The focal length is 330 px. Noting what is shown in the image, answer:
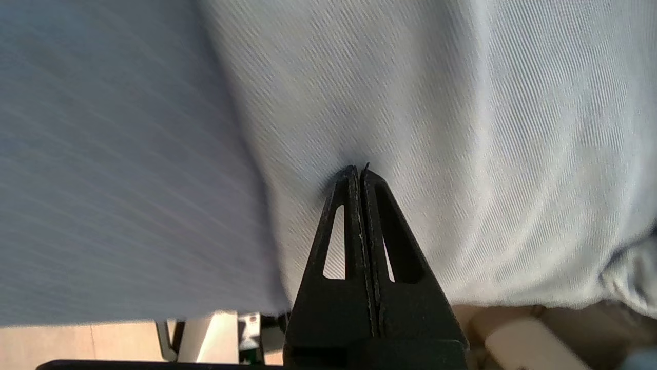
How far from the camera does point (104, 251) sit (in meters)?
0.12

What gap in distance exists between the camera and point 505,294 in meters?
0.23

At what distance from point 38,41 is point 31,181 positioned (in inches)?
1.68

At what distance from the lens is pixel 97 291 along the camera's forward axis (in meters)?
0.14

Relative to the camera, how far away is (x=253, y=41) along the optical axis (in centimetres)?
8.6

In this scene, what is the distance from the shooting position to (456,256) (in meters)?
0.17

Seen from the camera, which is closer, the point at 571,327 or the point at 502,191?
the point at 502,191

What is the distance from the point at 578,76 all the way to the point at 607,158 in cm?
6.1

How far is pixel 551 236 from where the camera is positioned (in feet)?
0.64

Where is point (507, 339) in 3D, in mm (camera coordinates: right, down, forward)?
(635, 534, 1180)

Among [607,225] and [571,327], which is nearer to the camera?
[607,225]

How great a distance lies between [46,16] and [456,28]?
0.11 meters

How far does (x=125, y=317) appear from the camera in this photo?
15.8cm

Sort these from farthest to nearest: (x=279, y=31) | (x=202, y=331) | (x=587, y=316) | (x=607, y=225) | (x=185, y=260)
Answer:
1. (x=587, y=316)
2. (x=202, y=331)
3. (x=607, y=225)
4. (x=185, y=260)
5. (x=279, y=31)

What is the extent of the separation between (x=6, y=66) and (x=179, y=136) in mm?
42

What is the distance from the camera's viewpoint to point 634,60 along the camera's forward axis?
0.458 ft

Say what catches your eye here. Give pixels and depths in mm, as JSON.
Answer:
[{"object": "pale denim", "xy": [462, 154], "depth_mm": 132}]

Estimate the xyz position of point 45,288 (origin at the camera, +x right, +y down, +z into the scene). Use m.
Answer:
(-0.112, 0.039, 0.130)
